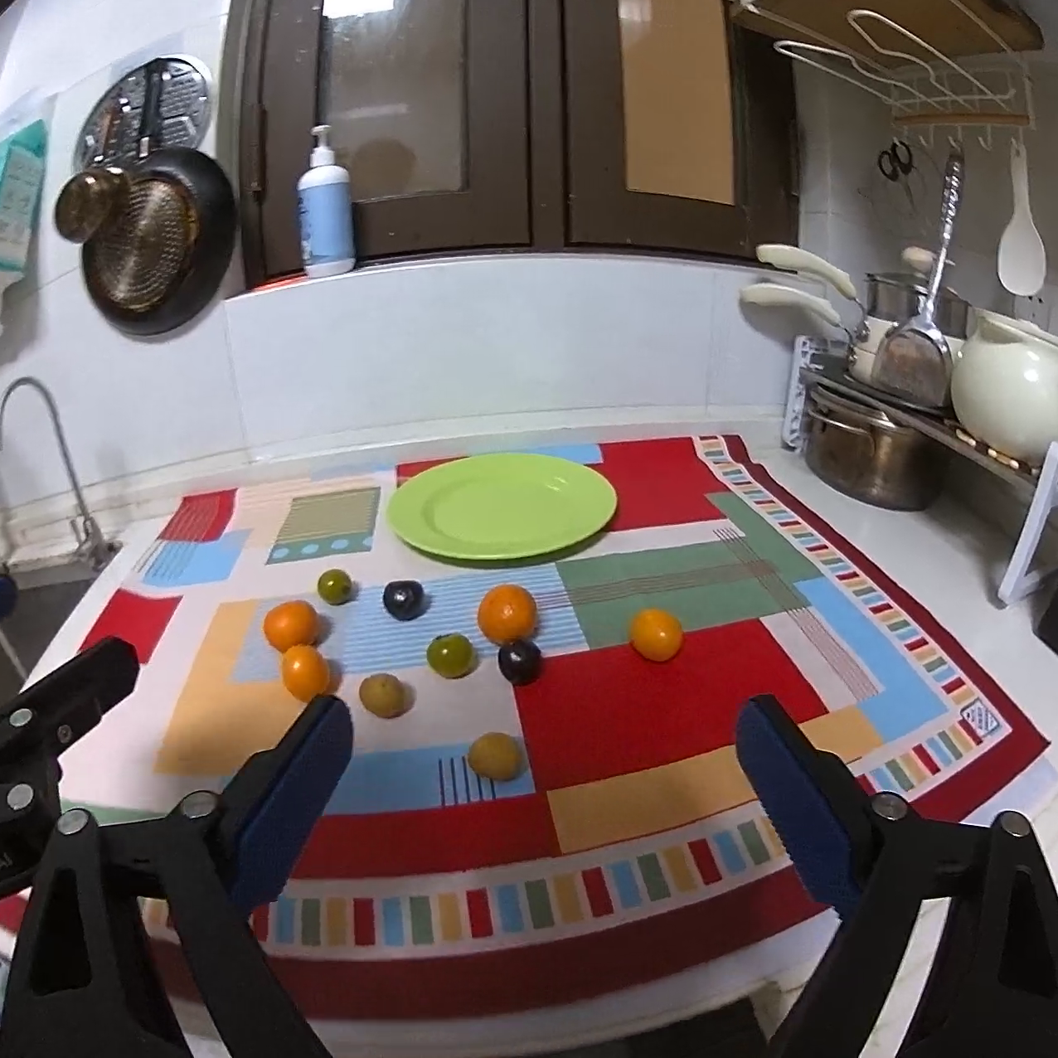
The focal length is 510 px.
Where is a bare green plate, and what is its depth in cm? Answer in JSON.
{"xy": [500, 507], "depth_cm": 49.7}
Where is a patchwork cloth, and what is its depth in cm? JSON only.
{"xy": [670, 710], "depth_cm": 28.4}
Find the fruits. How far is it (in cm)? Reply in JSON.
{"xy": [508, 615], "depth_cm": 31.9}
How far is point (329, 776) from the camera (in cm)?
9.2
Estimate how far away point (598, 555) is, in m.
0.429
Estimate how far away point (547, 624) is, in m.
0.355
